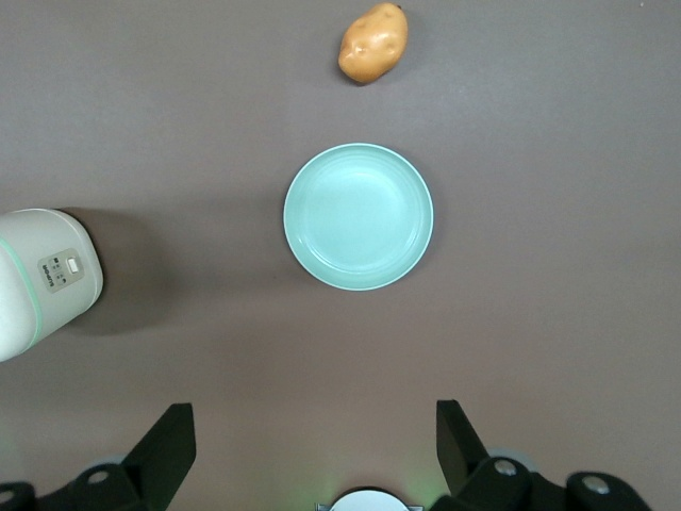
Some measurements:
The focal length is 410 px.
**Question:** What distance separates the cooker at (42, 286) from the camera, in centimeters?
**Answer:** 47.5 cm

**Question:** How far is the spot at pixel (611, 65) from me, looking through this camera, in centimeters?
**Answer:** 50.3 cm

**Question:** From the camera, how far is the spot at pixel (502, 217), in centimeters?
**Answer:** 55.9 cm

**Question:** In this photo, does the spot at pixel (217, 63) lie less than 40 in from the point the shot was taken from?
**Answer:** Yep

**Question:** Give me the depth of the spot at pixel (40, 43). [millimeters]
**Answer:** 528 mm

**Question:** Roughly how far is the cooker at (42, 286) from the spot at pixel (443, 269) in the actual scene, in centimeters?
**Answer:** 50.5 cm

